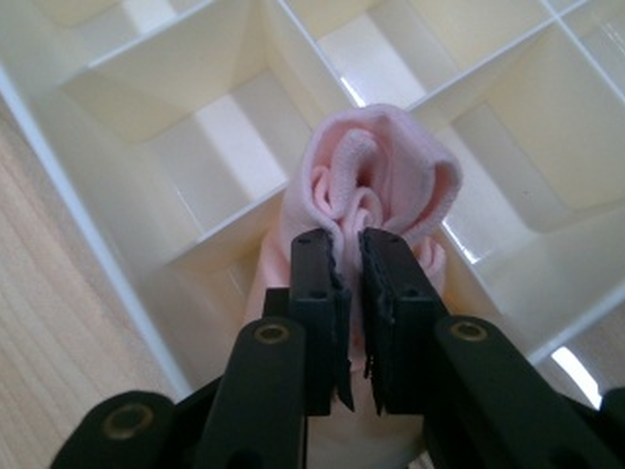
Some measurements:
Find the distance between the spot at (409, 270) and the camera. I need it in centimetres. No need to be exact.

The depth is 8 cm.

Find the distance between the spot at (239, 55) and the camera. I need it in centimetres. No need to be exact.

The depth is 15 cm.

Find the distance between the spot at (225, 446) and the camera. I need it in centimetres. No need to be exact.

The depth is 5 cm.

